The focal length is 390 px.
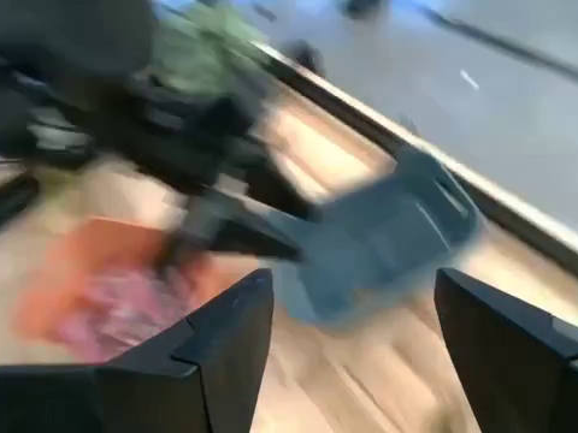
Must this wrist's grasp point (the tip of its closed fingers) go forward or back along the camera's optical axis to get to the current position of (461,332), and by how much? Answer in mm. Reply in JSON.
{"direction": "back", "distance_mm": 21}

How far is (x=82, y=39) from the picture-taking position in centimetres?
19.6

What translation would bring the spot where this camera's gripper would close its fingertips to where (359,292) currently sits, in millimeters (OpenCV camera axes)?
(56, 64, 309)

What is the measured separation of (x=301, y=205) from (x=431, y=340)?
0.191 meters

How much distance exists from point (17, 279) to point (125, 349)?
0.232 m

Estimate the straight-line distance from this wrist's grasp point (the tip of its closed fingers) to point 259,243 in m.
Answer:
0.185

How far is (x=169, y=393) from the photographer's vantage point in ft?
0.160

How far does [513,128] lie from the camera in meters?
1.502

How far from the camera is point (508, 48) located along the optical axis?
1742mm

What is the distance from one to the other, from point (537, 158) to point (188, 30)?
1.379 m

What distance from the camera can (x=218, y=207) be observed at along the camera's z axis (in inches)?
10.15

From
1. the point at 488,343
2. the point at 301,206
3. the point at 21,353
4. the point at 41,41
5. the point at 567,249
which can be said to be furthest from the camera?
the point at 21,353

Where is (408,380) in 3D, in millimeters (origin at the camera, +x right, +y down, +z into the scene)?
(115, 157, 365)

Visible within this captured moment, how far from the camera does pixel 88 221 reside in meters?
0.467

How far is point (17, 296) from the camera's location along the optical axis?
1.759ft

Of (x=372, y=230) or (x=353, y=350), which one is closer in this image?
(x=353, y=350)

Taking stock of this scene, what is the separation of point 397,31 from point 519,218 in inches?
73.79

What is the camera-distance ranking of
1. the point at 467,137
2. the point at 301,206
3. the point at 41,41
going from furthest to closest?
the point at 467,137
the point at 301,206
the point at 41,41

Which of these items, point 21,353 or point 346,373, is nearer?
point 346,373

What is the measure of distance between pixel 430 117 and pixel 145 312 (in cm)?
151.3

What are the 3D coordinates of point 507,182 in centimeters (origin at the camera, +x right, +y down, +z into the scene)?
(80.9, -12.8, 138.2)

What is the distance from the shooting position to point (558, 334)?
2.51 inches

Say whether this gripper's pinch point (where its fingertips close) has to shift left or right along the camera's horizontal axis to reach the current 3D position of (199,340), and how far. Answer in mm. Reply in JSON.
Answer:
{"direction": "left", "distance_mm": 35}

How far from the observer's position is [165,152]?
0.890 ft

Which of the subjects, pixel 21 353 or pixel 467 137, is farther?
pixel 467 137

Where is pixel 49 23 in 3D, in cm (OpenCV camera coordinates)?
(-11.0, -8.9, 19.0)

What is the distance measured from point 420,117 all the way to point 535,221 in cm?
135.6
